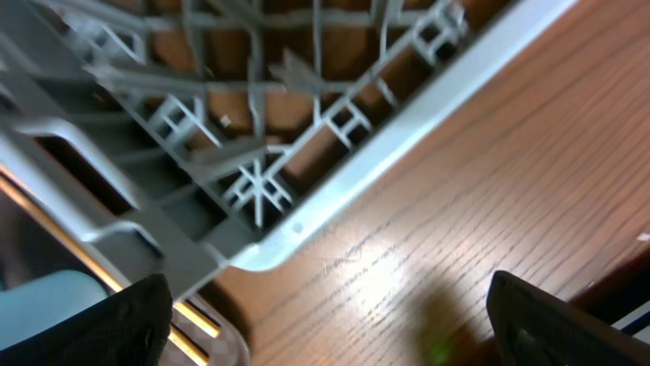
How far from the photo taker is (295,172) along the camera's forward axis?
0.221 m

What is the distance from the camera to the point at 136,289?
8.0 centimetres

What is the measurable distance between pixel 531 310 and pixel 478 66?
13.1 centimetres

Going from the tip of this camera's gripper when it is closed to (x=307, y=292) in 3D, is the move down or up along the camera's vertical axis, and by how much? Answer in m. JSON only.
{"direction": "down", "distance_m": 0.046}

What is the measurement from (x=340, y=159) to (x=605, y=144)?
0.522 feet

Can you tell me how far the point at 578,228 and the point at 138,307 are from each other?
24.3 centimetres

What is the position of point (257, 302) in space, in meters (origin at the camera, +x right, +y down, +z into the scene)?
(-0.048, 0.091, 0.246)

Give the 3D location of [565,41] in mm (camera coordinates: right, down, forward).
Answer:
(140, -80, 187)

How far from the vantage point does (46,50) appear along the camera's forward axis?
0.613 feet

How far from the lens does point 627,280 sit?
210 mm

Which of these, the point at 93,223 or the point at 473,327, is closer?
the point at 93,223

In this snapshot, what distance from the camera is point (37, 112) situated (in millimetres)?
153

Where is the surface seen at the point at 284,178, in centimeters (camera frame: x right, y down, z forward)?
(-2.5, -0.2, 22.2)

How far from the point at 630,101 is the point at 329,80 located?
0.175m

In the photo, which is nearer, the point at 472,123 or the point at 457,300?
the point at 472,123

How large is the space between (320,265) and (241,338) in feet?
0.253

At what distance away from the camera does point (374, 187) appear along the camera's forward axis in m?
0.218

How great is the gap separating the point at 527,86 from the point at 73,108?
25.6 cm

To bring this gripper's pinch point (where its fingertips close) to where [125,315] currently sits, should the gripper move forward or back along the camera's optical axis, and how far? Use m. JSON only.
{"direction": "back", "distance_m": 0.021}

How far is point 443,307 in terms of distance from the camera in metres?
0.229

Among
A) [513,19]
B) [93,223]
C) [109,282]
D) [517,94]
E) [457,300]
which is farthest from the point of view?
[109,282]

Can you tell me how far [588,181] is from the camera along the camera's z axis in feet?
0.659

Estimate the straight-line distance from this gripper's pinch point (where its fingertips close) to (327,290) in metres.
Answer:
0.149

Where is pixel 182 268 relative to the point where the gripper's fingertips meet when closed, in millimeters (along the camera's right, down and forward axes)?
(-66, 7, 61)

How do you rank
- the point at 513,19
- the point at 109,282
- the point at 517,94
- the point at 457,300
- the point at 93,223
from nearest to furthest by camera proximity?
the point at 93,223 < the point at 513,19 < the point at 517,94 < the point at 457,300 < the point at 109,282

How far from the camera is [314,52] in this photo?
0.198 m

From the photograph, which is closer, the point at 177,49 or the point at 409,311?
the point at 177,49
